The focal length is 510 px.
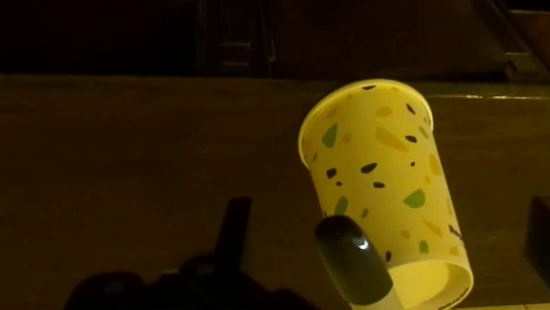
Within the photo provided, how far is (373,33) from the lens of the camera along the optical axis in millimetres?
338

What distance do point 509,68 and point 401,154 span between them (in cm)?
12.1

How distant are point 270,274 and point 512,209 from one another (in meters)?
0.199

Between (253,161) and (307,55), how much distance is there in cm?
7.5

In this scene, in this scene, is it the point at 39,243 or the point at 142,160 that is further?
the point at 39,243

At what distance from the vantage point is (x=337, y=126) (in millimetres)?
276

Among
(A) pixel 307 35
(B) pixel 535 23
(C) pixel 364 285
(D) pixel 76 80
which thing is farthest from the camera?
(B) pixel 535 23

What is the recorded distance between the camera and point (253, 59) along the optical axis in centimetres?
31.5

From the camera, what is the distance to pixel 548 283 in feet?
0.475

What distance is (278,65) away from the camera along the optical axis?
31.2 cm

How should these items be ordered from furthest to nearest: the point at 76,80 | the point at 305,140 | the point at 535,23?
the point at 535,23 > the point at 305,140 > the point at 76,80

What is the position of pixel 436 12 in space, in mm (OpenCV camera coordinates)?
(115, -102, 358)

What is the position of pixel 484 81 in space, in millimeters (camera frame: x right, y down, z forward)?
(128, -45, 307)

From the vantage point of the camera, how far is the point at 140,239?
14.52 inches

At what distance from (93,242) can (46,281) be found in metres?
0.064

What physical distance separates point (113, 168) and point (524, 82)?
0.259 meters

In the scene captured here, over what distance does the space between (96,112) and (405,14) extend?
0.709 feet

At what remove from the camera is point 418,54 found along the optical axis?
31.8 cm

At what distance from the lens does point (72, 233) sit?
0.357m

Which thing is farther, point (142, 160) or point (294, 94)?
point (142, 160)

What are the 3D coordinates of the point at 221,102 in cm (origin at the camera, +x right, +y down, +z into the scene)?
(-3.0, -2.9, 28.6)

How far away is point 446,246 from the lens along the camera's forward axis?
22.6cm

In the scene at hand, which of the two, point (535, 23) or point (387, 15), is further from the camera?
point (535, 23)
